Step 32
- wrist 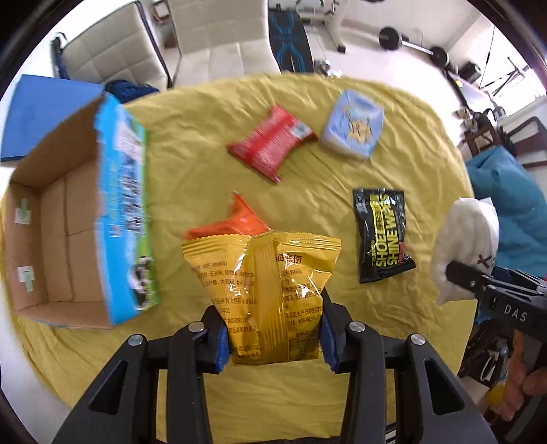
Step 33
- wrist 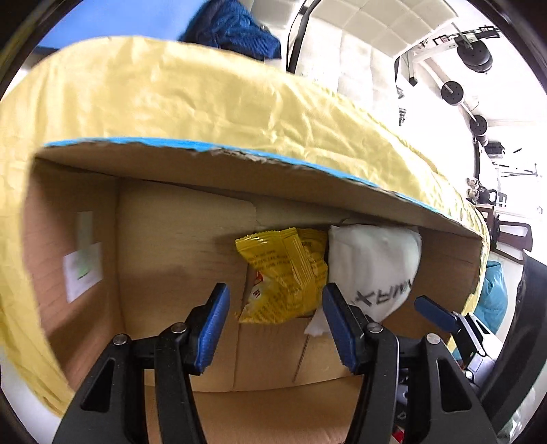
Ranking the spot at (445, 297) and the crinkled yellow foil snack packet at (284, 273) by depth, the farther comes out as the spot at (445, 297).
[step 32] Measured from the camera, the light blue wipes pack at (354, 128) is 27.7cm away.
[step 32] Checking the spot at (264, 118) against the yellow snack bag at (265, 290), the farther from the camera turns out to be the spot at (264, 118).
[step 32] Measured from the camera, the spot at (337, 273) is 28.3cm away.
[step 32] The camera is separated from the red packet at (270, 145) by 26.7cm.
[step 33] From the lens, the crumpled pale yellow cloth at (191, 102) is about 13.9cm away.
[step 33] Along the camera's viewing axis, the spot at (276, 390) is 21.7cm out.
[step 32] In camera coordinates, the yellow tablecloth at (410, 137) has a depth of 29.9cm.
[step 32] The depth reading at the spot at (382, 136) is 29.8cm.
